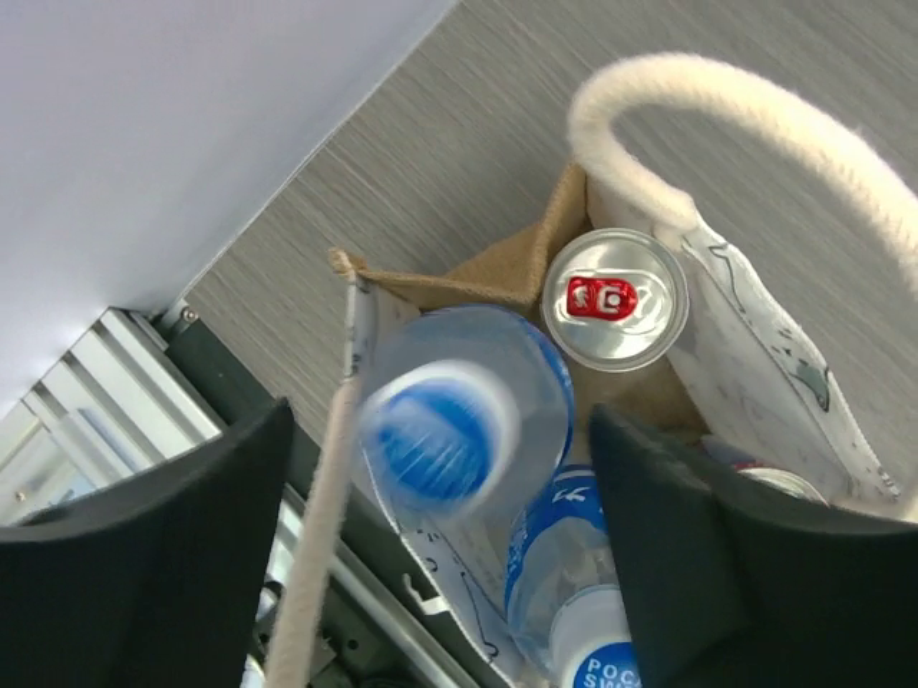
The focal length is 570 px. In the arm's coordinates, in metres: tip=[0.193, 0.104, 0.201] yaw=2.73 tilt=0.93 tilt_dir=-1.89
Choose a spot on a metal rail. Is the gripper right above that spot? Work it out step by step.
Metal rail: at (86, 432)
Where the gripper would land: (489, 393)
Error right in the picture: about -0.267 m
Error up in the picture: about -0.026 m
Picture right, in the arm's axes = (cos(yaw), sin(yaw)) = (cos(2.73), sin(2.73)) = (-0.916, 0.400)
Picture up, in the arm's axes = (-sin(yaw), cos(yaw)) = (-0.400, -0.916)
Move = error right * picture right + error up * picture up = -0.267 * (-0.916, 0.400) + (-0.026) * (-0.400, -0.916) = (0.255, -0.083) m
Goal = tip + move = (0.193, 0.104) + (0.255, -0.083) = (0.448, 0.021) m
Distance to move = sqrt(0.255^2 + (-0.083)^2) = 0.268 m
Lined up (within 0.02 m)? 0.268 >= 0.02, so no
